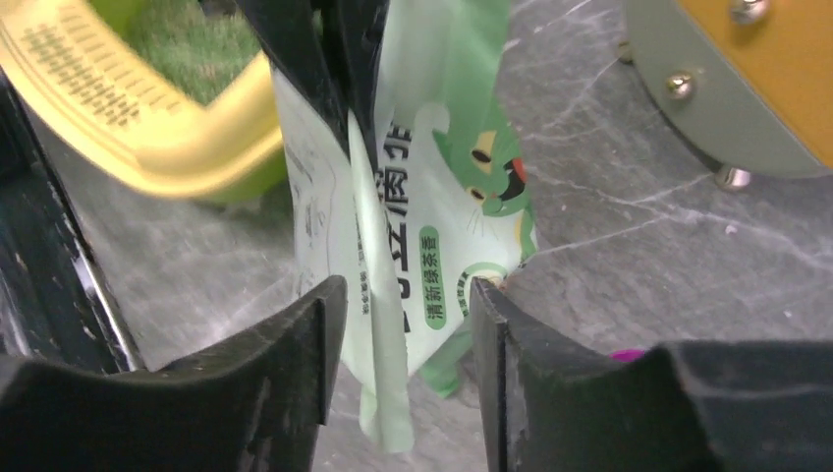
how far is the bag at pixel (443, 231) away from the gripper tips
8.7 centimetres
